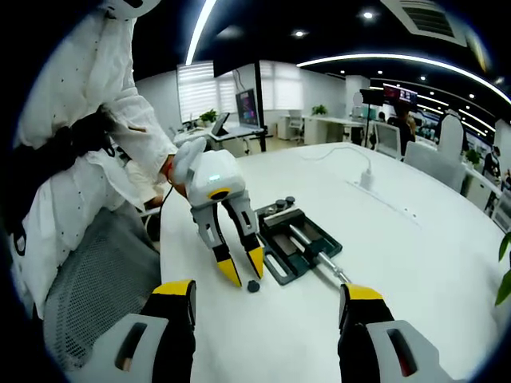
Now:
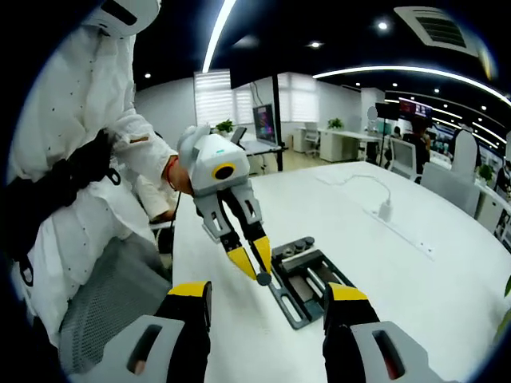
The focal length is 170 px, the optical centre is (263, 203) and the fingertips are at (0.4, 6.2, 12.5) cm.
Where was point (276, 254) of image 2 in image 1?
[259, 214]
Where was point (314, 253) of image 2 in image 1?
[294, 211]
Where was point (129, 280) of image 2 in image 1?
[117, 249]
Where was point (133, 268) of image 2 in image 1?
[122, 237]
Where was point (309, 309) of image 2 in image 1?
[294, 263]
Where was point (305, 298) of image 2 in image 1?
[289, 252]
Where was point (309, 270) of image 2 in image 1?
[291, 226]
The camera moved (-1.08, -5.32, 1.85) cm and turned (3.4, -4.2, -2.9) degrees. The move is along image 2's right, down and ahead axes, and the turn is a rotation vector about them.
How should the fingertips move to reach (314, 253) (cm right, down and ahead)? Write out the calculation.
In image 1: (294, 211)
Lens distortion: too large to triangulate
Depth by eye ≈ 29.1 cm
Right of the camera ≈ 9.3 cm
Down from the camera ≈ 9.1 cm
From the fingertips = (right, down, depth) - fingertips = (9.3, 9.1, 29.1) - (0.4, 6.2, 12.5) = (8.9, 2.9, 16.6) cm
Is that point where the fingertips would close? no
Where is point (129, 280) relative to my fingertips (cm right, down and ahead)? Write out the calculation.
In image 1: (117, 249)
Lens distortion: too large to triangulate
Depth by eye ≈ 19.8 cm
Right of the camera ≈ -22.4 cm
Down from the camera ≈ 12.9 cm
From the fingertips = (right, down, depth) - fingertips = (-22.4, 12.9, 19.8) - (0.4, 6.2, 12.5) = (-22.8, 6.7, 7.3) cm
Is that point where the fingertips would close? no
